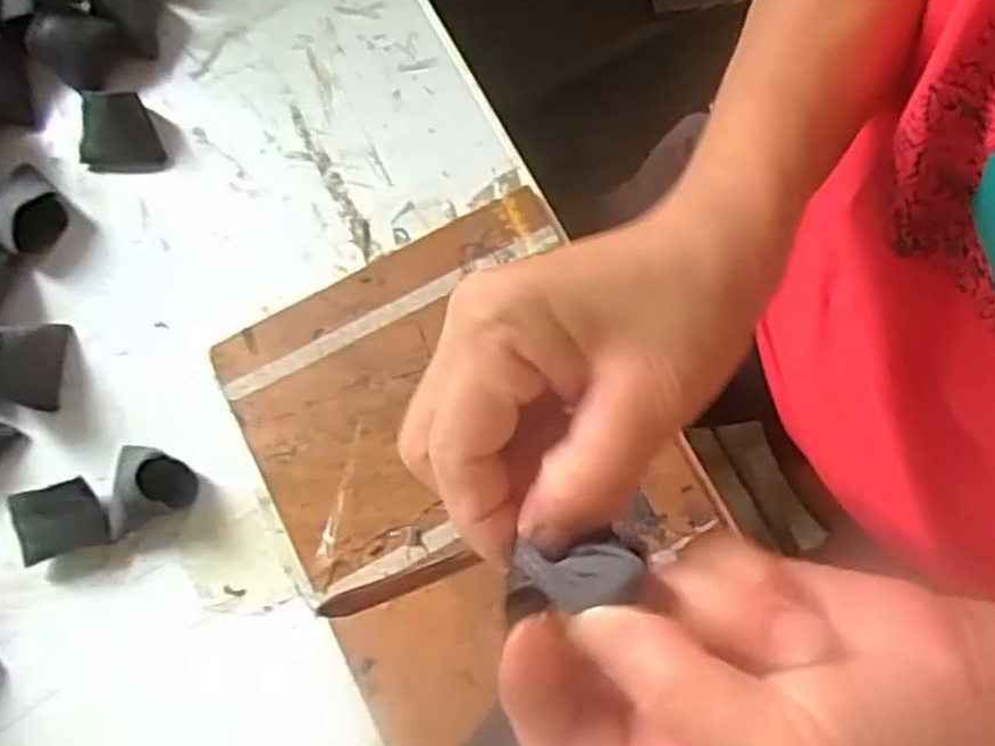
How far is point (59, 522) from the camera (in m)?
0.382
